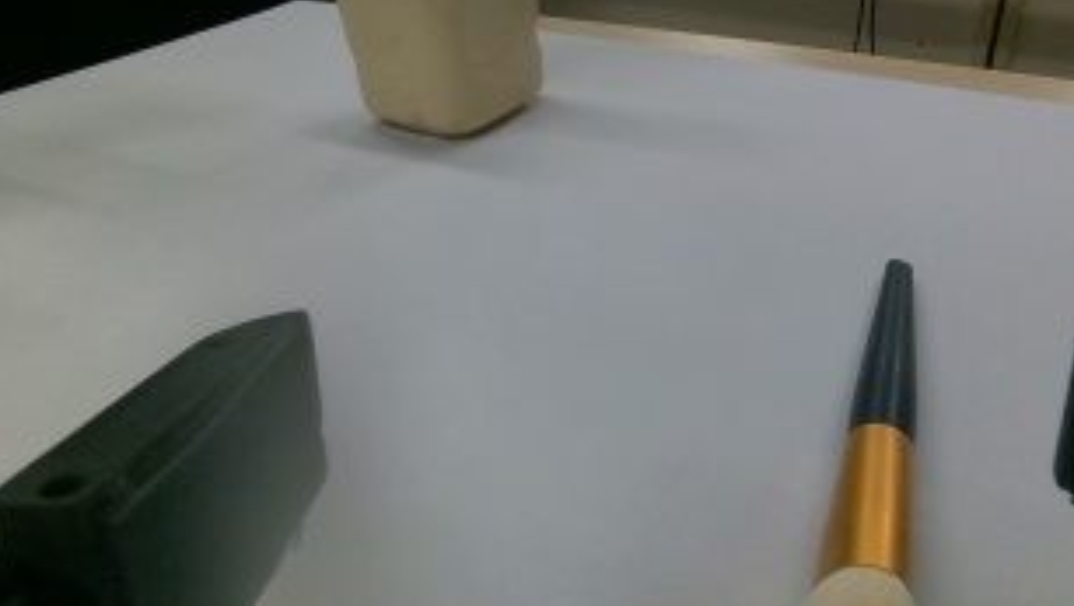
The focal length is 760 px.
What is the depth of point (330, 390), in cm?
23.7
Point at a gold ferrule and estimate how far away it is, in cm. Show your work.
Position in the image: (869, 527)
Edges: (832, 501), (909, 506)
Size in the image = √((909 − 832)² + (506 − 501)²) = 77 px
Real size ≈ 1.7 cm
Depth = focal length × real size / size in the image = 760 × 1.7 / 77 = 16.8 cm
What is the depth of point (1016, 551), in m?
0.175
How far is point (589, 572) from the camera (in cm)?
17.9
